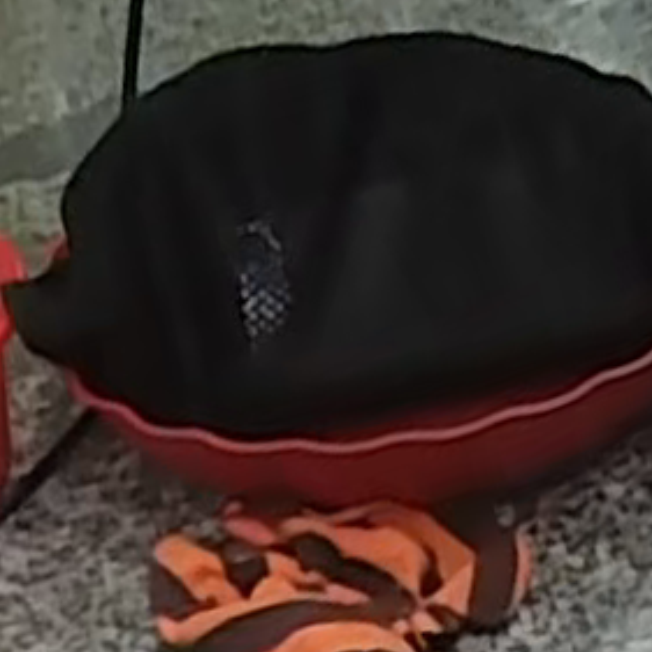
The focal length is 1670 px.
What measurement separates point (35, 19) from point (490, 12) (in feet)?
0.872

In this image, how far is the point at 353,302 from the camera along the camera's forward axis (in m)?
0.569

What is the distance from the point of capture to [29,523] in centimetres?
57.3

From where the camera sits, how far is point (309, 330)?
56.5 centimetres

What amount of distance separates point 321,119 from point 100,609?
182 mm

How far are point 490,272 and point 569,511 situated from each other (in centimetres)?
9.3

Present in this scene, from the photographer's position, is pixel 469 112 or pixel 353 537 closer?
pixel 353 537

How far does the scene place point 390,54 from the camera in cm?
59.5

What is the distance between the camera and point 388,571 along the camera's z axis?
50.3cm

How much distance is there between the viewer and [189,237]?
56.4 centimetres

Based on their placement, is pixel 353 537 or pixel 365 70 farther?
pixel 365 70

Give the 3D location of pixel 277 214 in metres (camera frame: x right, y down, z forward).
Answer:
(-0.016, -0.038, 0.573)

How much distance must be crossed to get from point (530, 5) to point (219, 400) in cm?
42.4

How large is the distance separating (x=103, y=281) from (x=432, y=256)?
0.367ft

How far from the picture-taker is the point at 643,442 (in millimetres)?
556

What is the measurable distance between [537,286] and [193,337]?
0.120 m

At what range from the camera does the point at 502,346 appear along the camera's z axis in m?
0.573

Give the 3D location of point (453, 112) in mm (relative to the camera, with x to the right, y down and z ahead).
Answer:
(45, -75, 586)

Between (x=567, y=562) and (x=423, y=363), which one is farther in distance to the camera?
(x=423, y=363)

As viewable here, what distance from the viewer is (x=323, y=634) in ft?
1.530

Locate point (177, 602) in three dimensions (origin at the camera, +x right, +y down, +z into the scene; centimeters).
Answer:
(-4.4, 8.2, 50.2)
